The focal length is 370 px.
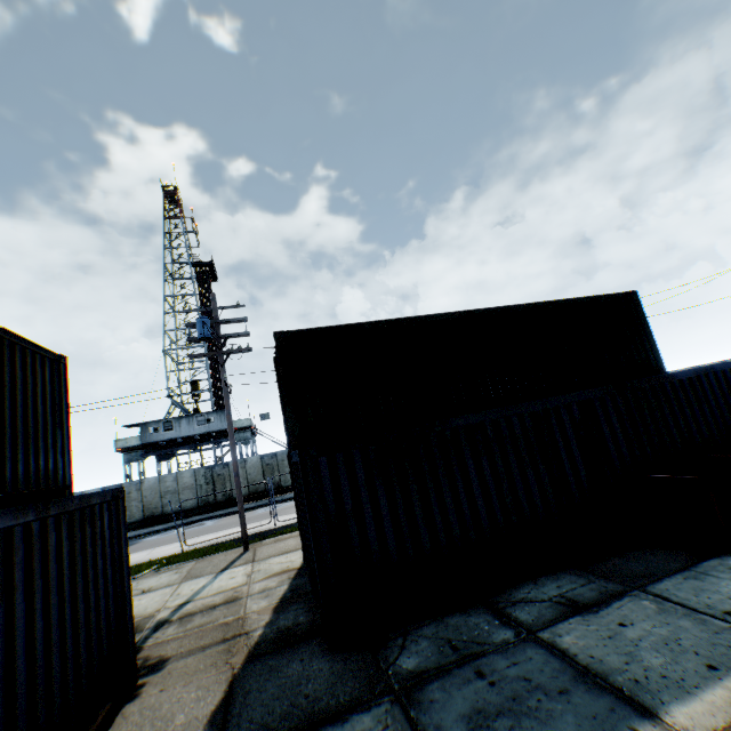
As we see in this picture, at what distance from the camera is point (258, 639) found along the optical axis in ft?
20.8

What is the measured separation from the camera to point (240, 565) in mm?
11180

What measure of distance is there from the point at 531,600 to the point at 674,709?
2.45m

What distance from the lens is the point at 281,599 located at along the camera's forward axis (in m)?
7.91

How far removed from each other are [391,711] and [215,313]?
1369 cm

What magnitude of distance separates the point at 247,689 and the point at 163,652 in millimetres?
2656

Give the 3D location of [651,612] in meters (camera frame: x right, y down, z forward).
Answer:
(3.77, 3.26, 4.82)

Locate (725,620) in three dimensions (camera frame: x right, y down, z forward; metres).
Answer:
(4.32, 3.06, 4.38)

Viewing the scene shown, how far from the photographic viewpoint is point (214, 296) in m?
14.8

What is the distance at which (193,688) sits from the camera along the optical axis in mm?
5289

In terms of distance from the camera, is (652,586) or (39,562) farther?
(652,586)

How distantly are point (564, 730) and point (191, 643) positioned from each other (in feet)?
20.6

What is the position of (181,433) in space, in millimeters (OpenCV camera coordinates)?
(-15945, 5874, 31594)

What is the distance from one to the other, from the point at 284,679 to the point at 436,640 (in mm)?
2177

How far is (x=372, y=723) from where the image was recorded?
394 centimetres

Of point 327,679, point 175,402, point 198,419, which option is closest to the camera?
point 327,679

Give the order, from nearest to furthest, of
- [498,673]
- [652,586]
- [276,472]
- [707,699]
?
[707,699], [498,673], [652,586], [276,472]

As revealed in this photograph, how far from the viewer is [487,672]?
4355mm

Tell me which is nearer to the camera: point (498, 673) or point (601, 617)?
point (498, 673)

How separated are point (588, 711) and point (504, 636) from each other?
1500 millimetres

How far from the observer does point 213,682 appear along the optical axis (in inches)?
210

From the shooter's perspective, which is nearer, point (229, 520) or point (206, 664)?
point (206, 664)

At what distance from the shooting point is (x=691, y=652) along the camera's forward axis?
400 cm
